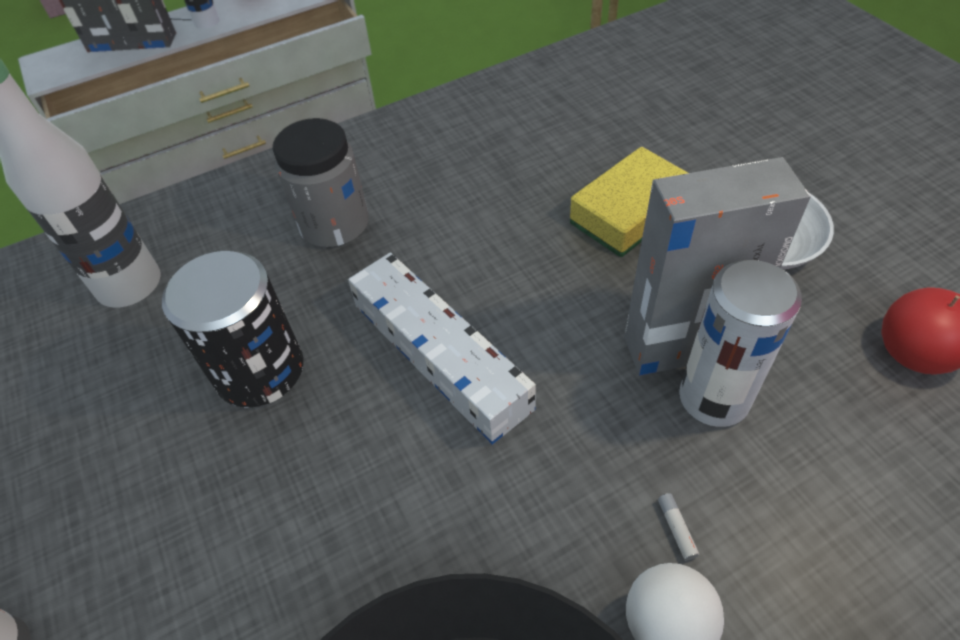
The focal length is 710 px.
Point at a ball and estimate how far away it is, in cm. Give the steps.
Location: (674, 605)
Opposite edges: (627, 601), (720, 601)
Size in pixels = 720 - 627 = 93 px
True size ≈ 5.3 cm
Distance from the camera = focal length × true size / size in pixels = 710 × 5.3 / 93 = 40.5 cm
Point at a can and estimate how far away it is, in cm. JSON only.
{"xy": [234, 327], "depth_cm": 48.2}
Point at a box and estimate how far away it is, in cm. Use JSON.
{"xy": [701, 245], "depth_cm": 44.7}
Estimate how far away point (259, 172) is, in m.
0.74
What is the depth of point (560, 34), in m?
2.55
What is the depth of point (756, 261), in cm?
45.0
